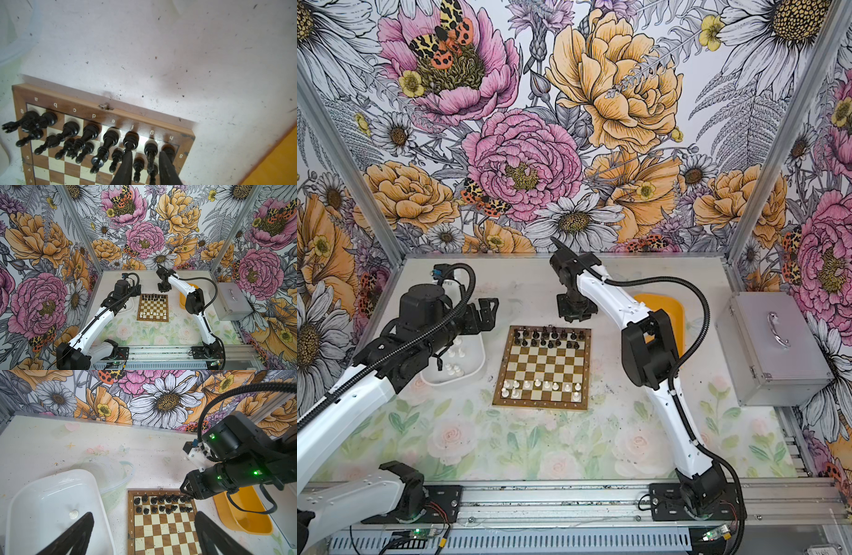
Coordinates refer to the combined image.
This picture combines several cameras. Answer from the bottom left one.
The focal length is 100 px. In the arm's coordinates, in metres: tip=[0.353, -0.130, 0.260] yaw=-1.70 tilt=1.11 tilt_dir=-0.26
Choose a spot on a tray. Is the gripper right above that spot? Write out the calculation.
Tray: at (48, 498)
Where the gripper would land: (121, 533)
Gap right in the image ≈ -0.203 m
Gap up in the image ≈ 0.074 m
Image right, in the arm's axes = (cos(yaw), sin(yaw)) = (cos(-1.70), sin(-1.70)) = (-0.129, -0.992)
Image up, in the arm's axes = (-sin(yaw), cos(yaw)) = (0.992, -0.129)
Move = gap right × image right + gap up × image up = -0.203 × (-0.129, -0.992) + 0.074 × (0.992, -0.129) = (0.100, 0.192) m
Target = tip + move = (0.353, -0.130) + (0.100, 0.192) = (0.453, 0.062) m
Length of the move = √(0.100² + 0.192²) = 0.216 m
Lined up (within 0.02 m)? 0.216 ≥ 0.02, so no
